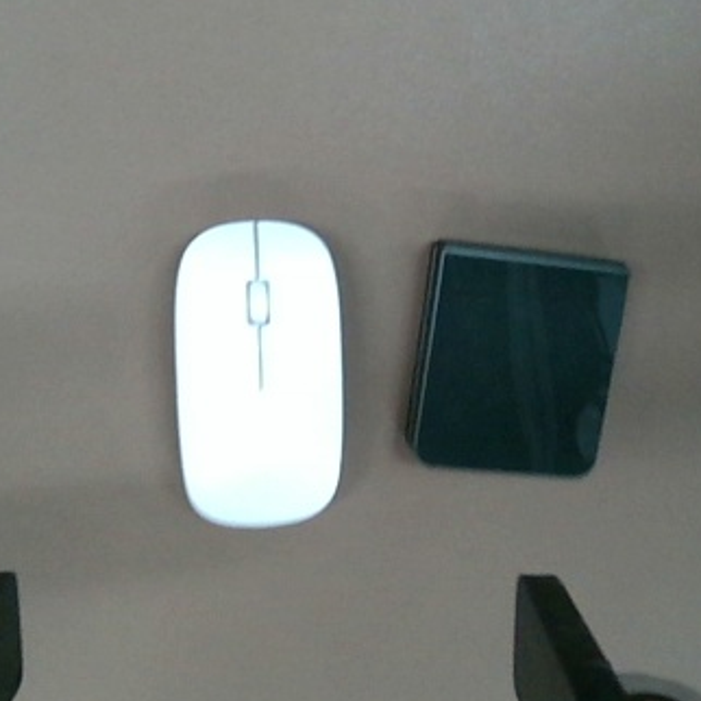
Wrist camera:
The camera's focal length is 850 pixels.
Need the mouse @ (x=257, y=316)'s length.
4.3 inches
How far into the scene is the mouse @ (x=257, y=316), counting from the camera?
11.2 inches
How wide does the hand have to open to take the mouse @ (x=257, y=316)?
2.2 inches
